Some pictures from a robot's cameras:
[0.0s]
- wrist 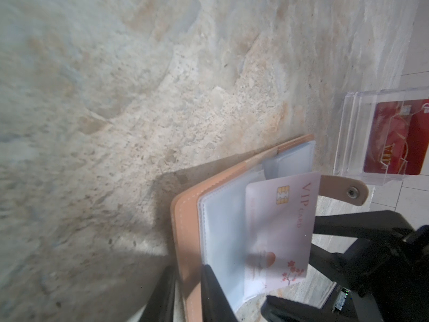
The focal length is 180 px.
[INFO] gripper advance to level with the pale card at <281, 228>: 1 in
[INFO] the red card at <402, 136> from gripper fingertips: 12 in
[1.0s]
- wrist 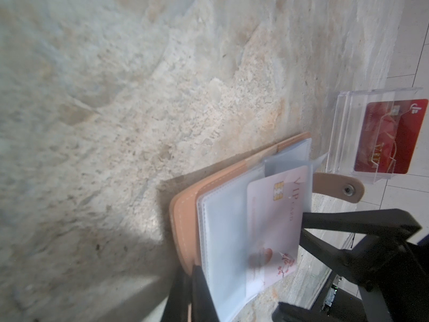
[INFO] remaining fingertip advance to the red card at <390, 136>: 6 in
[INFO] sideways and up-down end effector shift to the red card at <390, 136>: right 10 in; up 1 in
